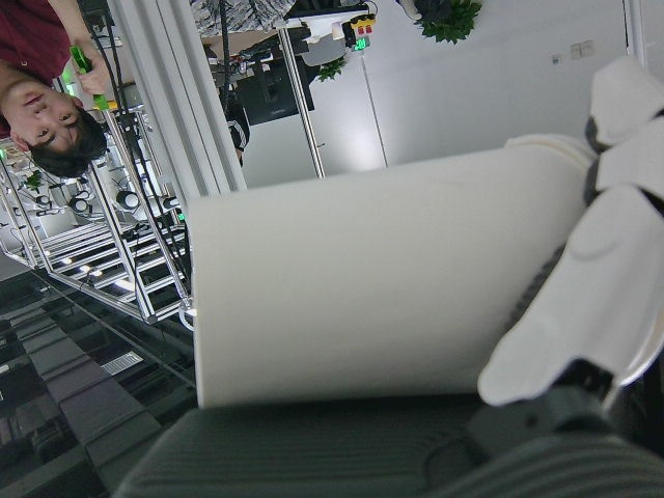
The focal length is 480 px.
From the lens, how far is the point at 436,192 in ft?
0.38

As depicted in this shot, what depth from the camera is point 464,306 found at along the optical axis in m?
0.11

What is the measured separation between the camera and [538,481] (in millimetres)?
82

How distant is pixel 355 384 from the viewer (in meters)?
0.12

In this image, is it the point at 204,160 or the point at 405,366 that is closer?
the point at 405,366

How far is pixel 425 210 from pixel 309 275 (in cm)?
3.2

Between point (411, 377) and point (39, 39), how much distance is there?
4.756 feet

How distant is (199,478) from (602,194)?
102 mm

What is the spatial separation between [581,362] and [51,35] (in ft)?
4.88

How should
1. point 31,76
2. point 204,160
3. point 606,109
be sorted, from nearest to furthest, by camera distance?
point 606,109, point 204,160, point 31,76

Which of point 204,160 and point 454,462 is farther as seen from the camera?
point 204,160

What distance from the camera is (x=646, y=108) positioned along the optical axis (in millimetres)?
103

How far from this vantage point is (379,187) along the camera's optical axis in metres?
0.12

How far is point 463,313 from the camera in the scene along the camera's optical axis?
0.11 meters

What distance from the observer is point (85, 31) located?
112.5 centimetres

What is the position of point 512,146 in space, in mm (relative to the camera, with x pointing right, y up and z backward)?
(44, 26, -120)

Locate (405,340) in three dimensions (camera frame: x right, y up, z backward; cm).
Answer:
(1.7, -2.1, -11.5)

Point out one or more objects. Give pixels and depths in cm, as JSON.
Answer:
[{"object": "person", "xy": [42, 93], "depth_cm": 120.3}, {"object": "white cup", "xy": [363, 292], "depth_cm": 11.3}]
